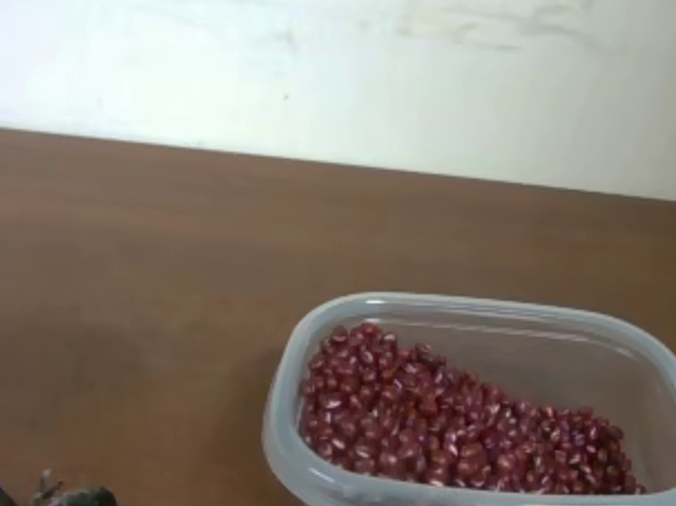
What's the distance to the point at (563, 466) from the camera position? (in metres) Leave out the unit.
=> 0.257
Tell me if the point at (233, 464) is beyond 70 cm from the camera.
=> no
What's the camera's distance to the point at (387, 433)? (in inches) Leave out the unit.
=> 10.3
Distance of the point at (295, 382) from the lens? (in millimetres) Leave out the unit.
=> 266
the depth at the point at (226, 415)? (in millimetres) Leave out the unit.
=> 357
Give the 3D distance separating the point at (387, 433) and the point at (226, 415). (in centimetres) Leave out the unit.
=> 11.9
